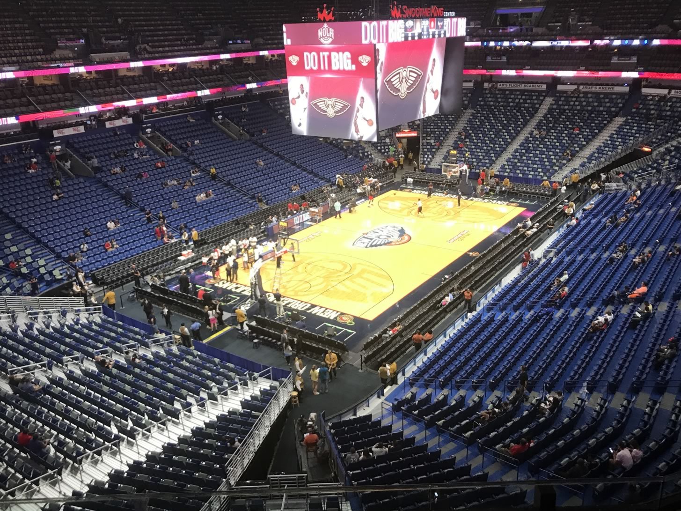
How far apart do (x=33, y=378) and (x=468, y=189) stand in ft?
106

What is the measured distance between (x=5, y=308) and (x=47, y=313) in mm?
1447

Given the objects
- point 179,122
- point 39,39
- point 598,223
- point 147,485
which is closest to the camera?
point 147,485

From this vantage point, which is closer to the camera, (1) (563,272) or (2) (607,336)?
(2) (607,336)

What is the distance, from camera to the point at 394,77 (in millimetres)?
27765

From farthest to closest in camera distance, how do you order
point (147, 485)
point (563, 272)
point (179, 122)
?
1. point (179, 122)
2. point (563, 272)
3. point (147, 485)

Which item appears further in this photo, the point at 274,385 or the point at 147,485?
the point at 274,385

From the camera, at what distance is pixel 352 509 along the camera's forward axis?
32.2 feet

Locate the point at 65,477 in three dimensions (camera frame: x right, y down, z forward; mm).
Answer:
(-5724, 4614, 11665)

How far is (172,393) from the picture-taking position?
1561cm

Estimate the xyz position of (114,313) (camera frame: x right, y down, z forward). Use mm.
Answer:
(-9281, 2383, 22985)

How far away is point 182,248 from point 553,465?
2402cm

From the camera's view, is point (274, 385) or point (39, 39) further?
point (39, 39)

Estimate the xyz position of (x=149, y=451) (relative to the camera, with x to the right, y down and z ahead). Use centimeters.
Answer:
(-442, 453, 1291)

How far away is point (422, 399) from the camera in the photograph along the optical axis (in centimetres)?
1548

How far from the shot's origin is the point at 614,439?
481 inches

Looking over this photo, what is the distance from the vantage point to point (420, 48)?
2949cm

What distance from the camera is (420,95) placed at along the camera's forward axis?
30.1 meters

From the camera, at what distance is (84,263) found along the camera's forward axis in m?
27.7

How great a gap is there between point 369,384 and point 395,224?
16.9 metres

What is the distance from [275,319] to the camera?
23140mm

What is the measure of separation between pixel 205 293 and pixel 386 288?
26.8ft

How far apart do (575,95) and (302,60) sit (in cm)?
3047
